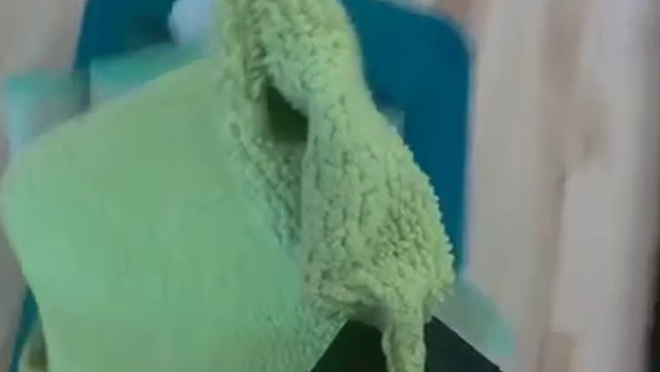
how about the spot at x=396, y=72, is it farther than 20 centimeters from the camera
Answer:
Yes.
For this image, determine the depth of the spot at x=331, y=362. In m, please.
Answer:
0.076 meters or so.
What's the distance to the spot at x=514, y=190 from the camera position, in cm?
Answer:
Around 38.2 centimeters.
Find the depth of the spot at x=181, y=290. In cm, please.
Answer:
14.7 centimeters.
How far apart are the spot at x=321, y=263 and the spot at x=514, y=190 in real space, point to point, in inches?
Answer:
My estimate is 12.3 inches.
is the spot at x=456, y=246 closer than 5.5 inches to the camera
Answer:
No.
